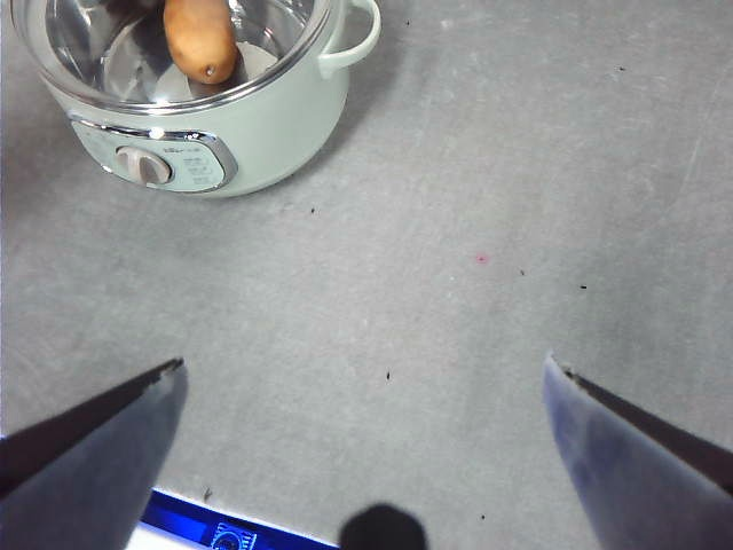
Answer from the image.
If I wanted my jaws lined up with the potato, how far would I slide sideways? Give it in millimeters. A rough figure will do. Close to 136 mm to the left.
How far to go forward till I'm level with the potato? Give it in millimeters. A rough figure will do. The potato is 330 mm ahead.
